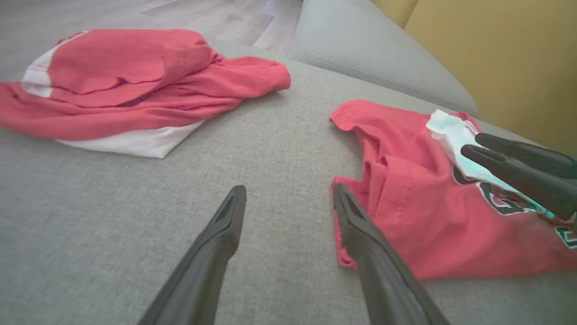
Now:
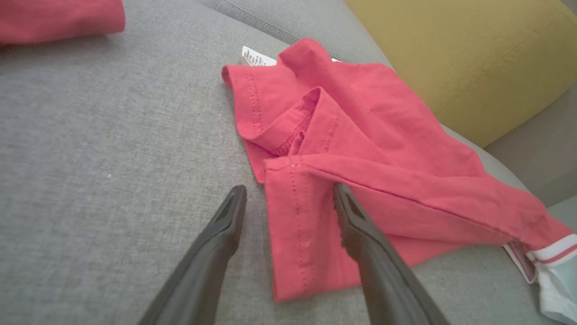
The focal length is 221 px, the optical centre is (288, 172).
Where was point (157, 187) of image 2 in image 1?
[320, 159]
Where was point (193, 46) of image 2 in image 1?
[315, 92]
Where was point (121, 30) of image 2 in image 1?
[288, 88]
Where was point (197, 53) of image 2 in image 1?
[319, 95]
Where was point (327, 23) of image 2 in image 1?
[396, 59]
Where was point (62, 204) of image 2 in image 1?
[287, 162]
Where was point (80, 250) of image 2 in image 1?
[298, 179]
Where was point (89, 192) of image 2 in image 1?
[295, 159]
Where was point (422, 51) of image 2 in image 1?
[496, 69]
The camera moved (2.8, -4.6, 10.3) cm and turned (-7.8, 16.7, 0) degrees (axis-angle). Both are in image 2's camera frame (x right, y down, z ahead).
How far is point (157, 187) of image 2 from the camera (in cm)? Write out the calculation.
In image 1: (320, 159)
Lens distortion: small
Without the rotation = (320, 159) rotated by (7.8, -16.7, 0) degrees = (255, 128)
Parallax in x = 255 - 157 = 98 px
Pixels from centre = 255 - 288 = -33 px
Depth = (focal length * move right - pixels from centre * move ahead) / parallax = (221 * 2.8 - (-33) * 10.3) / 98 = (618.8 - (-339.9)) / 98 = 958.7 / 98 = 9.8 cm
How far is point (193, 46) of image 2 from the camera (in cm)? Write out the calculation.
In image 1: (315, 92)
Lens distortion: small
Without the rotation = (315, 92) rotated by (7.8, -16.7, 0) degrees = (250, 55)
Parallax in x = 250 - 193 = 57 px
Pixels from centre = 250 - 288 = -38 px
Depth = (focal length * move right - pixels from centre * move ahead) / parallax = (221 * 2.8 - (-38) * 10.3) / 57 = (618.8 - (-391.4)) / 57 = 1010.2 / 57 = 17.7 cm
